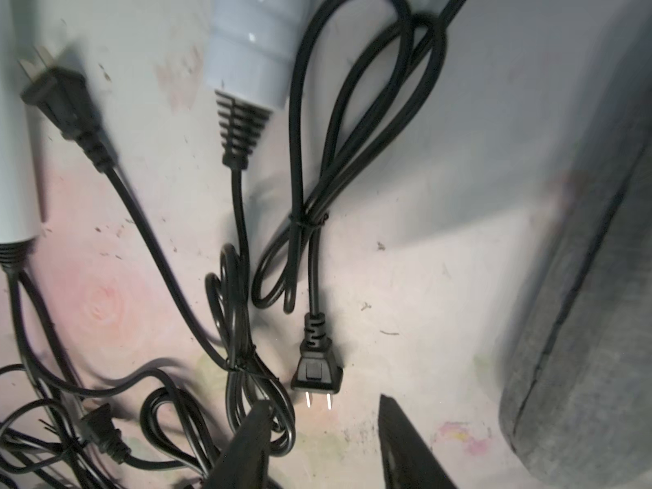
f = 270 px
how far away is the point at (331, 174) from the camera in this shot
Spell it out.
Five inches.
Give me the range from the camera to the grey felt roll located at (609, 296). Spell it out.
Four inches.
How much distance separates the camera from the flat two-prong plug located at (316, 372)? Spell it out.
Six inches.
